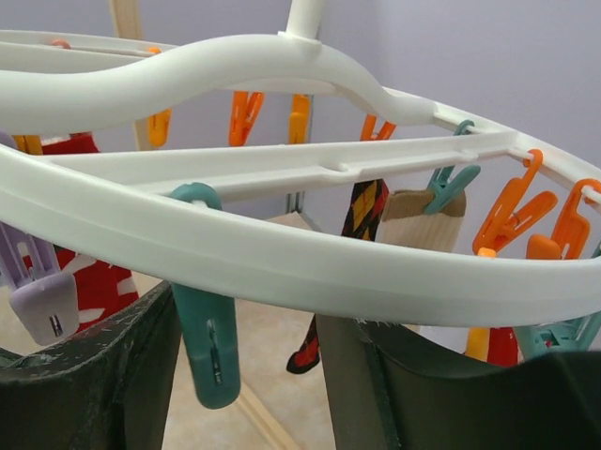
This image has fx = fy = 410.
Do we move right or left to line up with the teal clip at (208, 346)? Left, no doubt.
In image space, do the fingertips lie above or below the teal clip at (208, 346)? The fingertips appear above the teal clip at (208, 346) in the image.
